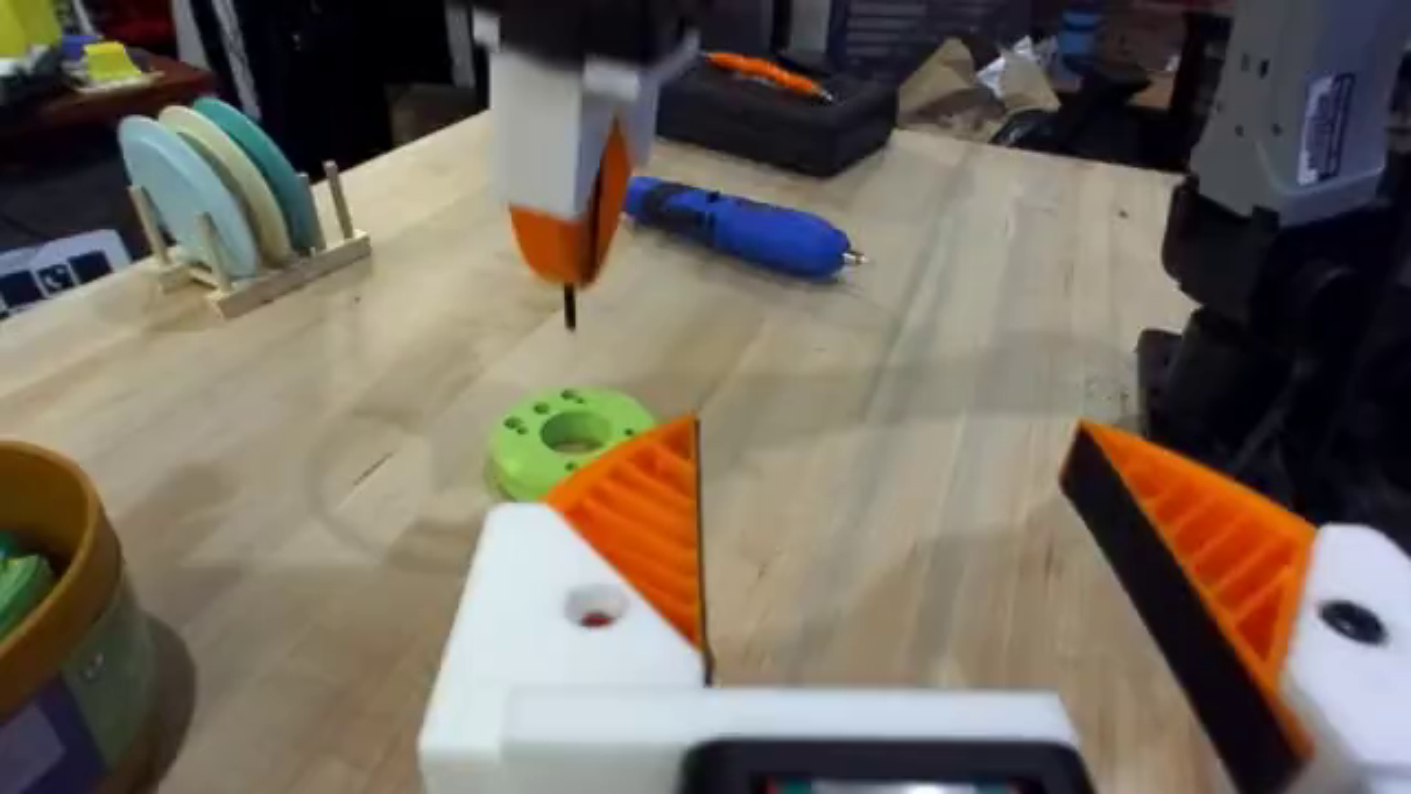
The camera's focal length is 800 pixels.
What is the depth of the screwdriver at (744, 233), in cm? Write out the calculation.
Physical size: about 4.4 cm
Endpoints: (739, 257), (752, 201)
Size in pixels = sqrt((752 - 739)^2 + (257 - 201)^2) = 57 px
Distance = focal length * physical size / size in pixels = 800 * 4.4 / 57 = 61.8 cm
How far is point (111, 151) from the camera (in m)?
1.356
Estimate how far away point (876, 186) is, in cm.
78.9
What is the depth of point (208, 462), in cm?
42.2
